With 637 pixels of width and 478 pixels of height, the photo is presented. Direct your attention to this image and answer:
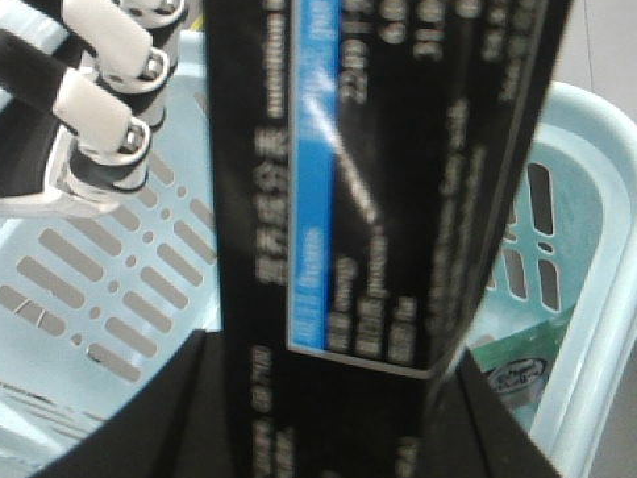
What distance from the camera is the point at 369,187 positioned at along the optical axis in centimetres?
6.2

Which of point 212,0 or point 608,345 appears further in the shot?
point 608,345

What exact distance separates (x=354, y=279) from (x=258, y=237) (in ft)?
0.036

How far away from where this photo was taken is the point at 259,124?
0.206 ft

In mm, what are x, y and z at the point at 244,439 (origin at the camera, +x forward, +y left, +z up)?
(75, 8, -23)

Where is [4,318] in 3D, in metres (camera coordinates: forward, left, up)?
(0.353, 0.168, -0.042)

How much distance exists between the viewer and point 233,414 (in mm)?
74

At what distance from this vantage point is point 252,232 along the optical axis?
6.8 cm

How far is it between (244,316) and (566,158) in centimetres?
21.0

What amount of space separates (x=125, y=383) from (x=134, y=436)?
328mm

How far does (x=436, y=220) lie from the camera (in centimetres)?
6.0

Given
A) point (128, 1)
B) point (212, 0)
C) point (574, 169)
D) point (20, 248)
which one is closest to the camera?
point (212, 0)

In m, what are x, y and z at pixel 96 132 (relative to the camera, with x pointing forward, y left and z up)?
(0.154, 0.053, 0.025)

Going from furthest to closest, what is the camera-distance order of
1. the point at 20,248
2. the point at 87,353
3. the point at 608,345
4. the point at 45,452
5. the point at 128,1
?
the point at 87,353
the point at 20,248
the point at 45,452
the point at 608,345
the point at 128,1

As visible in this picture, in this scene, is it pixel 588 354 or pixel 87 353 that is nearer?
pixel 588 354

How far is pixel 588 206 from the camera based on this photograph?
255 millimetres

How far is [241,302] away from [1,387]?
314mm

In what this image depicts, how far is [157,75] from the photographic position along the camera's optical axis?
171 millimetres

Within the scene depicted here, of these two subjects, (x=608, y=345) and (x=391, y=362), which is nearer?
(x=391, y=362)

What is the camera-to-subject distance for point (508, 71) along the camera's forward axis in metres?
0.054

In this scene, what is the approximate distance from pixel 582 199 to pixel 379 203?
0.222 metres

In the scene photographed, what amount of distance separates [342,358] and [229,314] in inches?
0.52

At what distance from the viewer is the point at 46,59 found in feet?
0.476
